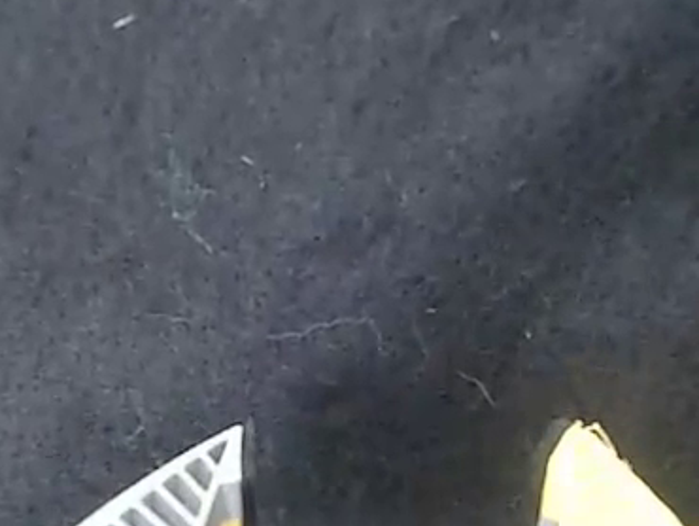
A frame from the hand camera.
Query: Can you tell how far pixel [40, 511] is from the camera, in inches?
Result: 5.7 in
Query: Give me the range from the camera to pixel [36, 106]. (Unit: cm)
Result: 13.7 cm
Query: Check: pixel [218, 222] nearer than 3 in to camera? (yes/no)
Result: no
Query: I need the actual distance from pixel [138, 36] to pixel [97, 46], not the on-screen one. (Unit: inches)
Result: 0.3 in
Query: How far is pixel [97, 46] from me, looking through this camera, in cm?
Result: 13.6 cm
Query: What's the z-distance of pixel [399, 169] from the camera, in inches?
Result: 5.3 in
